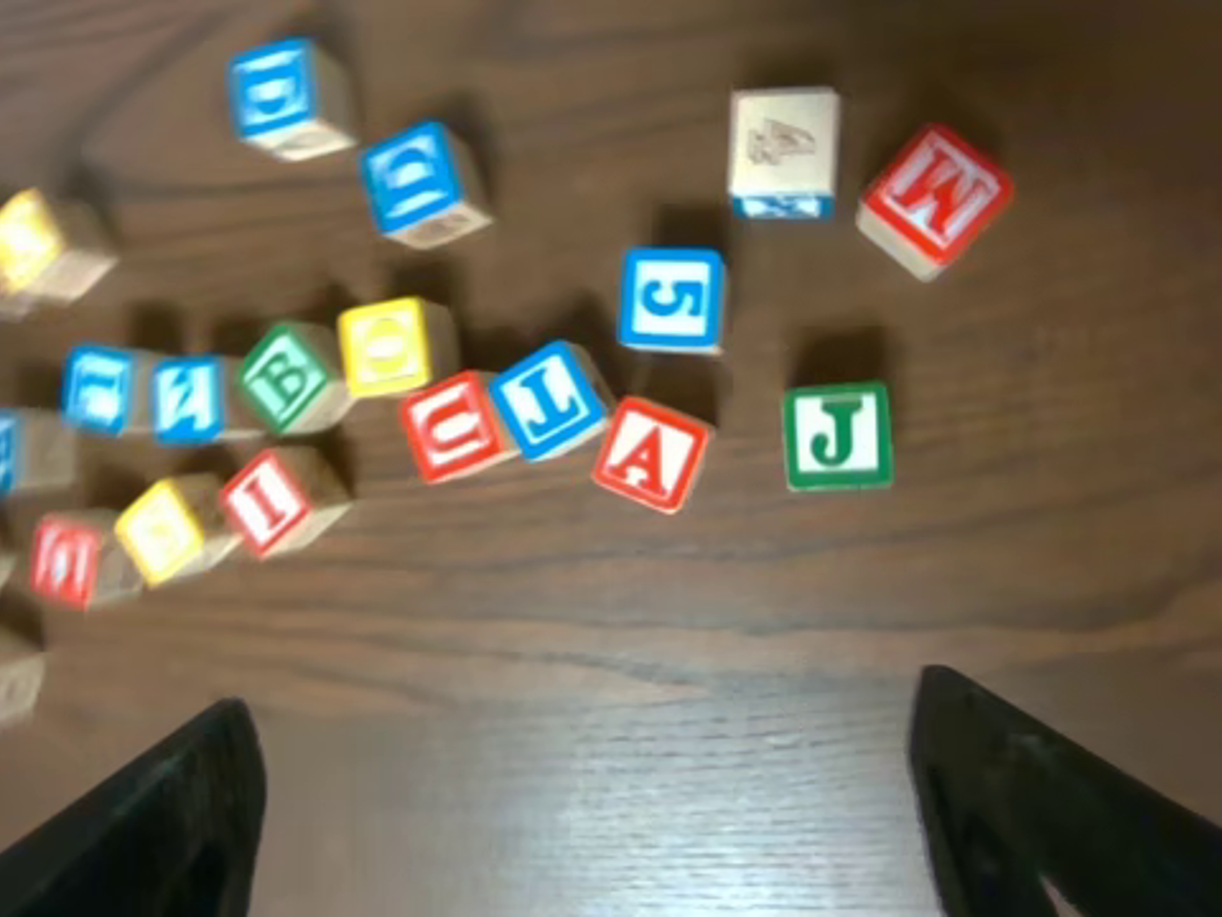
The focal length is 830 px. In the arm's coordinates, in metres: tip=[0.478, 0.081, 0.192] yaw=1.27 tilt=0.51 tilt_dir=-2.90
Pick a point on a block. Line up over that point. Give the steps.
Block: at (940, 192)
Spot straight below the gripper: (725, 559)
Error right in the picture ≈ 0.064 m
Error up in the picture ≈ 0.111 m
Picture right, in the arm's axes = (cos(yaw), sin(yaw)) = (cos(1.27), sin(1.27)) = (0.296, 0.955)
Picture up, in the arm's axes = (-sin(yaw), cos(yaw)) = (-0.955, 0.296)
Move = error right × picture right + error up × picture up = 0.064 × (0.296, 0.955) + 0.111 × (-0.955, 0.296) = (-0.087, 0.094) m
Target = tip + move = (0.478, 0.081) + (-0.087, 0.094) = (0.391, 0.175) m
Length of the move = √((-0.087)² + 0.094²) = 0.128 m
Lined up already (within 0.02 m)? 0.128 ≥ 0.02, so no
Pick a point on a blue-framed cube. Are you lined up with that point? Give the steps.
Blue-framed cube: at (551, 396)
Spot straight below the gripper: (725, 559)
Error right in the picture ≈ -0.053 m
Error up in the picture ≈ 0.055 m
Picture right, in the arm's axes = (cos(yaw), sin(yaw)) = (cos(1.27), sin(1.27)) = (0.296, 0.955)
Picture up, in the arm's axes = (-sin(yaw), cos(yaw)) = (-0.955, 0.296)
Move = error right × picture right + error up × picture up = -0.053 × (0.296, 0.955) + 0.055 × (-0.955, 0.296) = (-0.068, -0.034) m
Target = tip + move = (0.478, 0.081) + (-0.068, -0.034) = (0.410, 0.047) m
Length of the move = √((-0.068)² + (-0.034)²) = 0.076 m
Lined up (within 0.02 m)? 0.076 ≥ 0.02, so no
